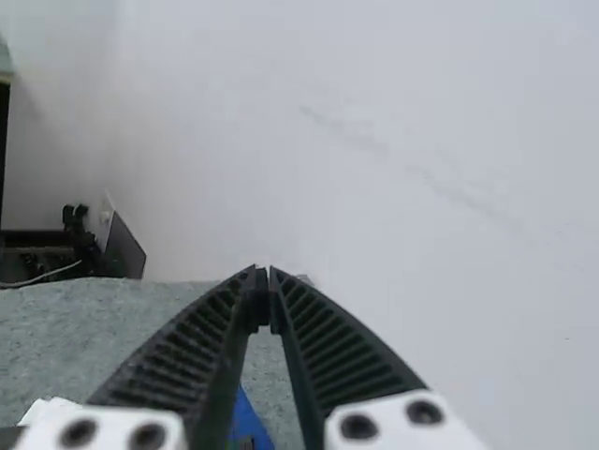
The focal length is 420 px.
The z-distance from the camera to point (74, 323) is 430 mm.
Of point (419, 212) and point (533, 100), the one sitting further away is point (419, 212).
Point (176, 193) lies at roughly 969 mm from the camera.
